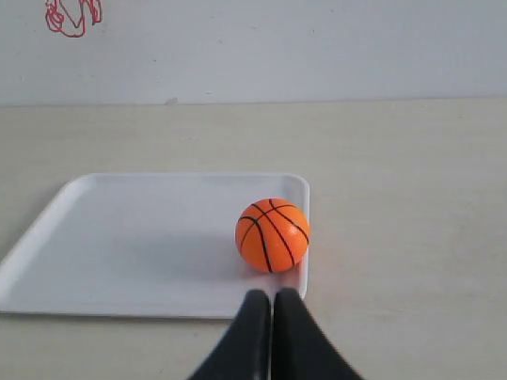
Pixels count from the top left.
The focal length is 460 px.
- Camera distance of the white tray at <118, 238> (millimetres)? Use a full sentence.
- The estimated depth of the white tray at <118, 238> from the camera is 438 millimetres.
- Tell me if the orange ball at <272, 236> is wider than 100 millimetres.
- No
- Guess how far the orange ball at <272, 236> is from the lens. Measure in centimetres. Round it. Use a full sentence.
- The range from the camera to the orange ball at <272, 236> is 35 centimetres.
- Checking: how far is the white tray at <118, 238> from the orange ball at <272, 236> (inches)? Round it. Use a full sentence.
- Going straight from the white tray at <118, 238> to the orange ball at <272, 236> covers 7 inches.
